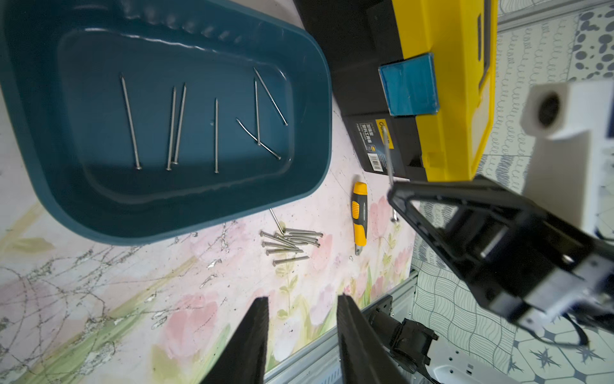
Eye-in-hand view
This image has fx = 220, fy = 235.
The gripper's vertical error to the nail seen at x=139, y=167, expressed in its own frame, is 16mm up.
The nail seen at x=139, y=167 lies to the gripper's left.
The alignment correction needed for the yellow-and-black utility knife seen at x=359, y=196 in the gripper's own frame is 109mm right and 115mm down.
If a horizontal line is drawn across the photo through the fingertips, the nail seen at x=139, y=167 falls above it.
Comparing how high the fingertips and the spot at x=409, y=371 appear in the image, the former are higher.
